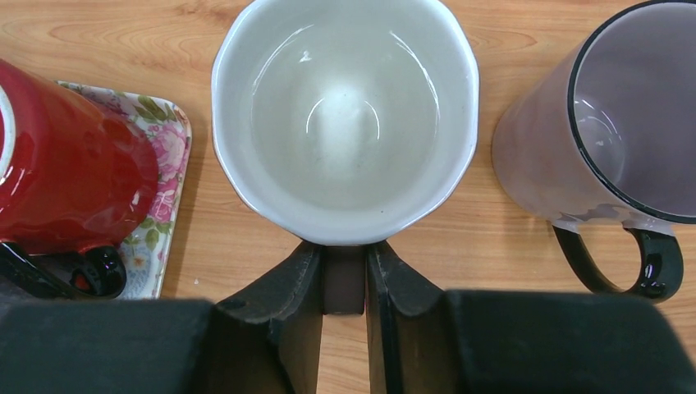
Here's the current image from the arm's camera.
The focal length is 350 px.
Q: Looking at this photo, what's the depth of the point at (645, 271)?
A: Approx. 13.7 centimeters.
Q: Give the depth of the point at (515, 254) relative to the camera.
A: Approx. 21.3 centimeters.
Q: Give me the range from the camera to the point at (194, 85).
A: Approx. 22.5 centimeters.
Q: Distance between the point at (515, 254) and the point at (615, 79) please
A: Approx. 10.9 centimeters.
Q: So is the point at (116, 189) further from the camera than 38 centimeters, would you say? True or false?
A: False.
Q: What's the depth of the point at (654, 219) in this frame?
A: Approx. 13.1 centimeters.
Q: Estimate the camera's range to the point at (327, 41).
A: Approx. 11.9 centimeters.
